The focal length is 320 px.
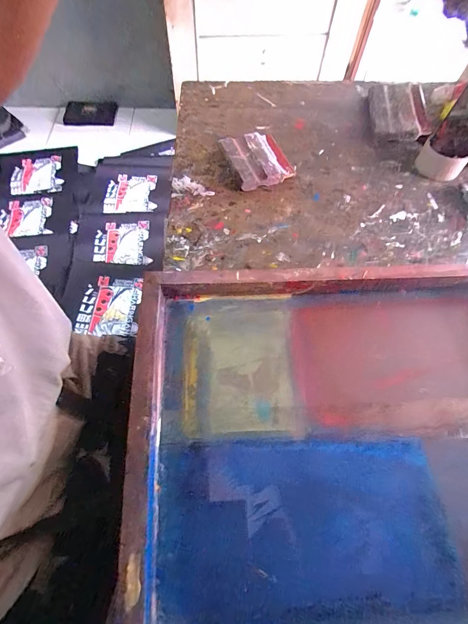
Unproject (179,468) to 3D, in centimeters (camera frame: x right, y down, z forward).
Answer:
(-6.3, 18.2, 38.2)

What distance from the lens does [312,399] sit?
0.42 metres

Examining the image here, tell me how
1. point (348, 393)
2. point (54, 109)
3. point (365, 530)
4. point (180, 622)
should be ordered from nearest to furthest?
point (180, 622) < point (365, 530) < point (348, 393) < point (54, 109)

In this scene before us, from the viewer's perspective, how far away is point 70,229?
4.426 ft

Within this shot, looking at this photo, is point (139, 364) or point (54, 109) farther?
point (54, 109)

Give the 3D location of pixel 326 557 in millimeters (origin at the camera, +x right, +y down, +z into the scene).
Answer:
(98, 259, 350)

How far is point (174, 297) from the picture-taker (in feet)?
1.57

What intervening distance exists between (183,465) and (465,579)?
12.38 inches

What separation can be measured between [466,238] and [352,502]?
18.91 inches

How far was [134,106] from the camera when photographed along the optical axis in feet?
5.72

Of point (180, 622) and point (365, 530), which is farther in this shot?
point (365, 530)

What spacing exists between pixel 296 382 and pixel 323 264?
0.20 meters

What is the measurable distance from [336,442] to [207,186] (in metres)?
0.48

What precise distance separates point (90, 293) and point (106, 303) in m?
0.08

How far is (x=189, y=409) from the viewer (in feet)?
1.35

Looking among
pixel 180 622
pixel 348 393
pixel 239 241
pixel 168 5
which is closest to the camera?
pixel 180 622

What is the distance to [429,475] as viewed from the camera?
1.253ft

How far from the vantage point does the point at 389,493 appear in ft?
1.23

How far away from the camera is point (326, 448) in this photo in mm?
393

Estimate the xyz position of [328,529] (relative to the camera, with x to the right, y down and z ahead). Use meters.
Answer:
(0.104, 0.238, 0.361)

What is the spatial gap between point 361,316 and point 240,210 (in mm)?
278

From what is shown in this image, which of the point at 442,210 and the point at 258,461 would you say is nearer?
the point at 258,461

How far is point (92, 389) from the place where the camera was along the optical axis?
0.44 meters
